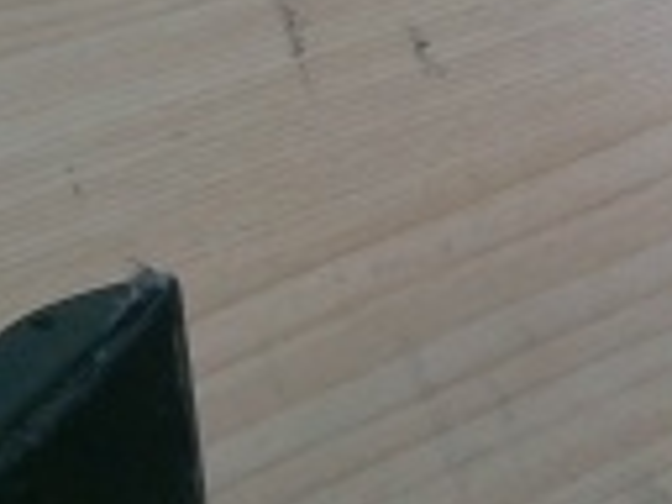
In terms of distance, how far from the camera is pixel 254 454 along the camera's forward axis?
0.529 ft

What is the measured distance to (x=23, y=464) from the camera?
0.252 feet

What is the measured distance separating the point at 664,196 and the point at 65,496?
11.5 cm

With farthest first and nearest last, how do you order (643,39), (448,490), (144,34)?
(144,34) > (643,39) > (448,490)

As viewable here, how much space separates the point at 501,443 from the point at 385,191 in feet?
0.173

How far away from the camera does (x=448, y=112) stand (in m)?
0.196

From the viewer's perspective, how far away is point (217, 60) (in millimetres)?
222

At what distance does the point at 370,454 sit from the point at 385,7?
98 mm

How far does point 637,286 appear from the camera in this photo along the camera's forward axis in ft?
0.528

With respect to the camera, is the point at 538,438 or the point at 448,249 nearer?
the point at 538,438

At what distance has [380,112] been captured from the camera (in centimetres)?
20.1

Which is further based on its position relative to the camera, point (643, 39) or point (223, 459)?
point (643, 39)

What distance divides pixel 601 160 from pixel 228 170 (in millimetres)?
63

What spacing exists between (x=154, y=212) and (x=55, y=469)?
0.121 metres

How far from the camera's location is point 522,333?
0.161 metres

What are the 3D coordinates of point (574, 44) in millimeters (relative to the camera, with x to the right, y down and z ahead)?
(42, -37, 200)

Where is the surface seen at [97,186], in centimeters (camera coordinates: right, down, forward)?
(-3.9, -1.1, 20.7)

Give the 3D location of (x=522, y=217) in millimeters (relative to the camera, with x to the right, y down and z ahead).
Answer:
(29, -5, 176)

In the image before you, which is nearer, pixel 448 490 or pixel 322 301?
pixel 448 490

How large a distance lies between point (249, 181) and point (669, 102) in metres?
0.071

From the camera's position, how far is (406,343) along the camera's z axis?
0.166 metres

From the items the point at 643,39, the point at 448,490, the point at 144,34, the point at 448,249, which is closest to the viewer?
the point at 448,490

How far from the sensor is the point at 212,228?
19.3 cm
